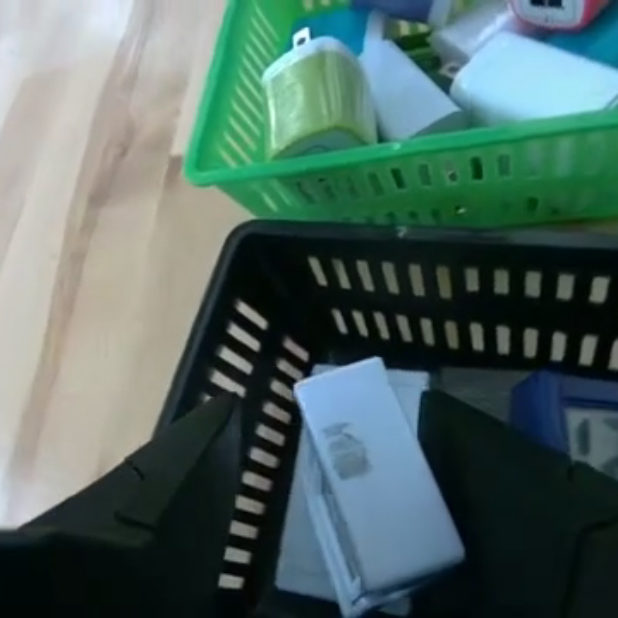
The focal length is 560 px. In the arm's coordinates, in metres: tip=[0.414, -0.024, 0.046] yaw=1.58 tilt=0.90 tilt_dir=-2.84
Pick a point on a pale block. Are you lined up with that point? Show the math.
Pale block: pixel (376, 484)
Where the gripper would land if lowered vertically: (345, 422)
Gap right in the image ~ 0.006 m
Gap up in the image ~ -0.013 m
Image right, in the arm's axes = (cos(yaw), sin(yaw)) = (cos(1.58), sin(1.58)) = (-0.009, 1.000)
Image up, in the arm's axes = (-sin(yaw), cos(yaw)) = (-1.000, -0.009)
Move = gap right * image right + gap up * image up = 0.006 * (-0.009, 1.000) + (-0.013) * (-1.000, -0.009) = (0.013, 0.006) m
Target = tip + move = (0.414, -0.024) + (0.013, 0.006) = (0.427, -0.018) m
Distance to move = sqrt(0.013**2 + 0.006**2) = 0.014 m
Lined up (within 0.02 m)? 0.014 < 0.02, so yes
